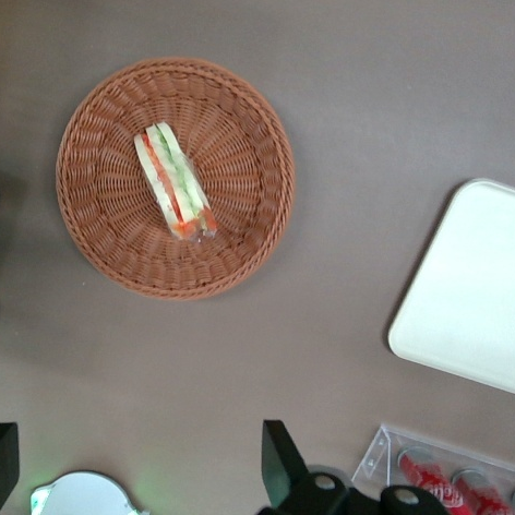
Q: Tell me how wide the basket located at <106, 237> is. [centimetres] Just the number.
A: 29.0
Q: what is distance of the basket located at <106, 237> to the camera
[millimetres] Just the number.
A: 567
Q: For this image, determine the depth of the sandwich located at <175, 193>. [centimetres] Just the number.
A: 46.9
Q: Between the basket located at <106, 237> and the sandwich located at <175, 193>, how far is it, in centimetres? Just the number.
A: 14.5
